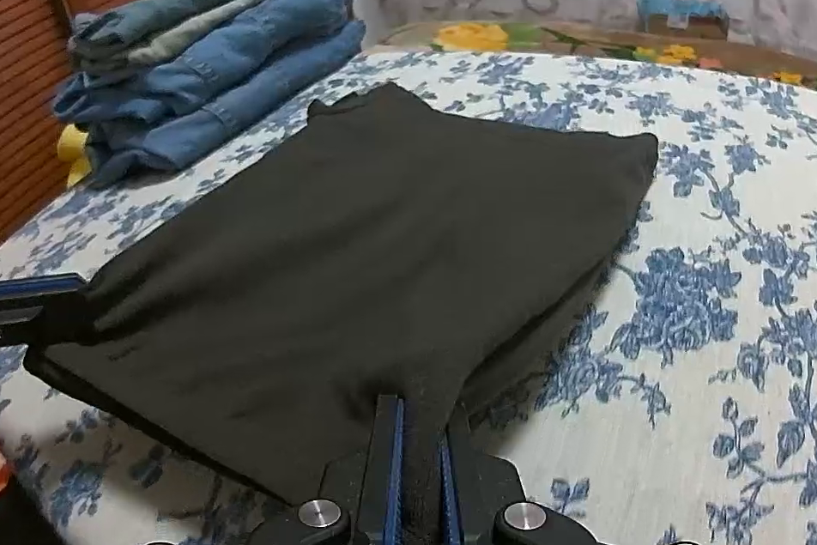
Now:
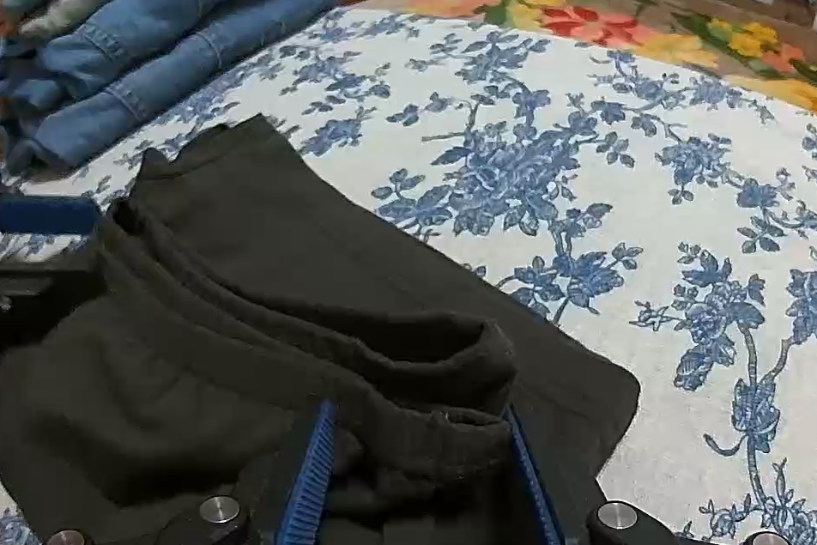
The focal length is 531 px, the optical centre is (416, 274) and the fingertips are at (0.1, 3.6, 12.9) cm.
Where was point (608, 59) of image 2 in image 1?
[578, 62]
